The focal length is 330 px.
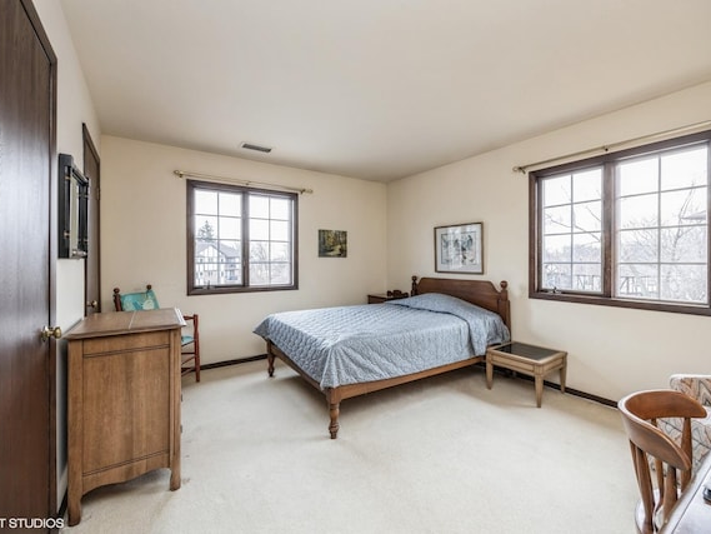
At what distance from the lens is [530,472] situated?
6.54 feet

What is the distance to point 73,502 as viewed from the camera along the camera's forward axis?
165cm

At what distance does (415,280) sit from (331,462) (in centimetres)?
312

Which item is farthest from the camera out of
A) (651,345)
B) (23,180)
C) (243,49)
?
(651,345)

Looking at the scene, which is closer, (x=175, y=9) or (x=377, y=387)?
(x=175, y=9)

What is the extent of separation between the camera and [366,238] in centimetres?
535

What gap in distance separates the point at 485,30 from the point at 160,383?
273 cm

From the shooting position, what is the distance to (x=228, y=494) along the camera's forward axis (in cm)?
183

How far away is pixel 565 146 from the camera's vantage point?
3.21 meters

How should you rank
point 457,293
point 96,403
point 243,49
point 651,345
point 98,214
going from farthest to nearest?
point 457,293
point 98,214
point 651,345
point 243,49
point 96,403

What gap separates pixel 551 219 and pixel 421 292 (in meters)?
1.95

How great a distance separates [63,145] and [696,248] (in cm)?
437

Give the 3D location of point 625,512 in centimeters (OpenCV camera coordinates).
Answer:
(138, 125, 165)

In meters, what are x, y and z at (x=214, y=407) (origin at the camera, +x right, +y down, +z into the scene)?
(-1.25, 1.24, 2.94)

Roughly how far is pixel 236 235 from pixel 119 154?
1452mm

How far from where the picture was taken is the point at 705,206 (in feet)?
8.08

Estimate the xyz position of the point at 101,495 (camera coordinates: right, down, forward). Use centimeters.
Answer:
(-139, 126, 183)

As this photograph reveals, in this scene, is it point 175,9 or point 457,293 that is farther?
point 457,293

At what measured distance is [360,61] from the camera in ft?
7.21

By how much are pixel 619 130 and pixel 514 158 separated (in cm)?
97

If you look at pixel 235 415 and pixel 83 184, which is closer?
pixel 83 184

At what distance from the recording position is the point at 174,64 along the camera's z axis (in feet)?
7.37

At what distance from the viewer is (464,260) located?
4.16m
